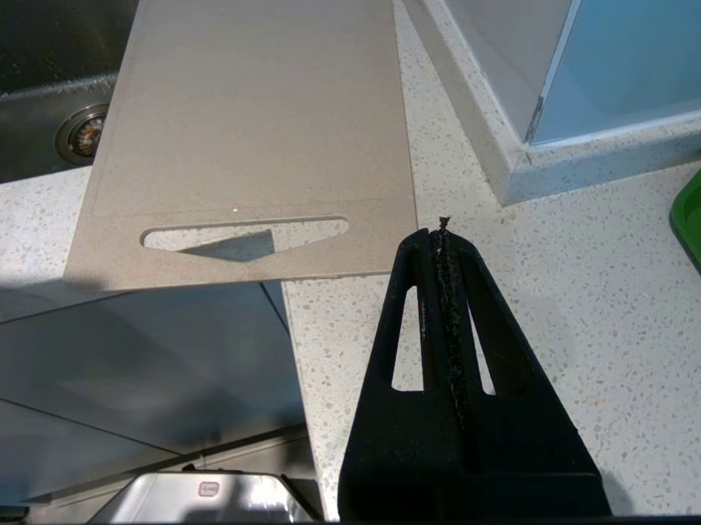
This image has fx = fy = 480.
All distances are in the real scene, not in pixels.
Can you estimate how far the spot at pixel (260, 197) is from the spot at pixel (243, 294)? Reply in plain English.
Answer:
Straight-line distance, the spot at pixel (243, 294) to the spot at pixel (260, 197): 8.8 centimeters.
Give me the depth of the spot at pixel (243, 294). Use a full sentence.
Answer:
The spot at pixel (243, 294) sits 39.7 centimeters from the camera.
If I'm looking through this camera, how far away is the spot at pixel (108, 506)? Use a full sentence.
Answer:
Along the camera's viewing axis, the spot at pixel (108, 506) is 86.7 centimeters out.
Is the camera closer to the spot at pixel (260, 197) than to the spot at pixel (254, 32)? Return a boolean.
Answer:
true
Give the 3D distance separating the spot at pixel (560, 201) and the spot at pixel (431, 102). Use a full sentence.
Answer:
distance from the spot at pixel (560, 201) to the spot at pixel (431, 102) is roughly 13.2 centimeters
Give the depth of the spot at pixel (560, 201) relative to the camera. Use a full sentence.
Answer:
The scene depth at the spot at pixel (560, 201) is 34.3 centimeters.
